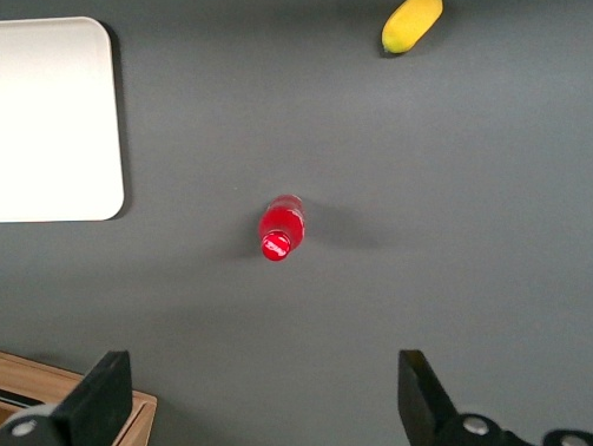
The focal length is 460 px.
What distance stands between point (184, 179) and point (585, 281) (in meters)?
0.566

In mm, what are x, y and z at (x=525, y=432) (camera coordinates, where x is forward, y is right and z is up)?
(676, 333, -304)

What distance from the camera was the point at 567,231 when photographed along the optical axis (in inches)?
24.27

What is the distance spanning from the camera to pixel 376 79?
1.913ft

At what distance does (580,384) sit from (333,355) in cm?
35.5

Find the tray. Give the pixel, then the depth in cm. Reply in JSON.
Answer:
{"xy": [12, 119], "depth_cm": 60.3}

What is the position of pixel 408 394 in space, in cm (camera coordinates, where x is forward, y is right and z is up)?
(12.6, 3.0, -4.7)

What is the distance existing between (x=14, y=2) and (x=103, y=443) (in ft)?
2.139

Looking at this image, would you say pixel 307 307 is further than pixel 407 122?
Yes

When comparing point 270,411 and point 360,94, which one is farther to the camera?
point 270,411

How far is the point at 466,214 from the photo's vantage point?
0.615 metres

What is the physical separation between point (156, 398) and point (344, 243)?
0.361m

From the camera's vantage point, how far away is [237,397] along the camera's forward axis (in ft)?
2.215

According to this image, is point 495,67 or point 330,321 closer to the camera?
point 495,67

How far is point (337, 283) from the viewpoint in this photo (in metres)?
0.638

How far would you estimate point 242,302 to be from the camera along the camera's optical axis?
646 mm

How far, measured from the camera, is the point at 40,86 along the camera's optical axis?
59.4 centimetres

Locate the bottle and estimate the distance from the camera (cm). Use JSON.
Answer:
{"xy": [283, 227], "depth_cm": 46.7}

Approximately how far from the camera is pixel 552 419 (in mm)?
671
